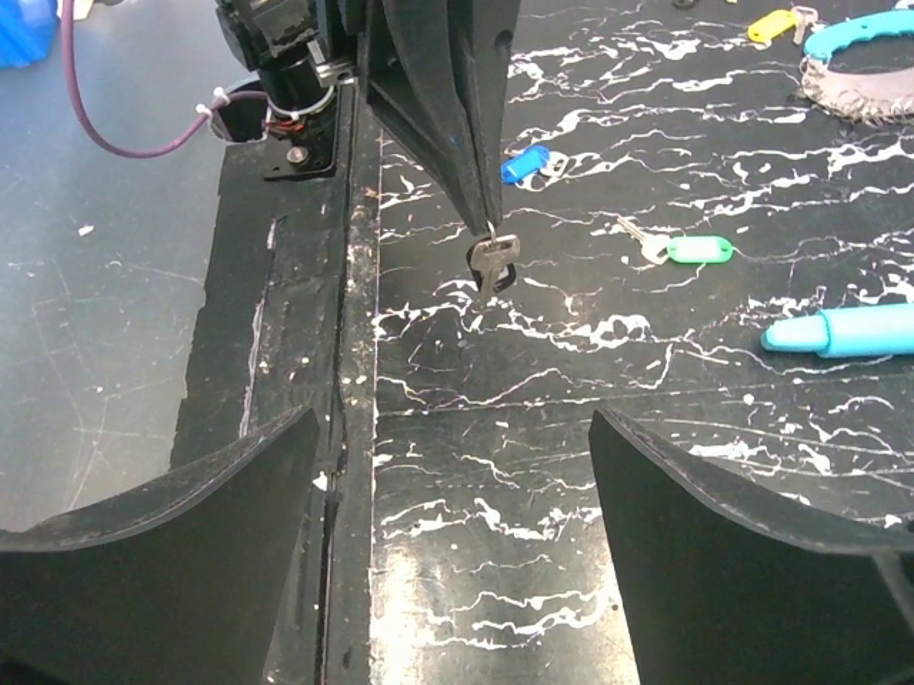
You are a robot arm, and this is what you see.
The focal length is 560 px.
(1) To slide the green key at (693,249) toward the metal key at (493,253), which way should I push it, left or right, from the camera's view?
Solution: left
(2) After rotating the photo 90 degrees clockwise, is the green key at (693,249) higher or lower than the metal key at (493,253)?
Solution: lower
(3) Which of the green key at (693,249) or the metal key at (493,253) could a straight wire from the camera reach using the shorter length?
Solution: the metal key
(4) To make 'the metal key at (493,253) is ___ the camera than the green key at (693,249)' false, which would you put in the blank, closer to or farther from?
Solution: farther from
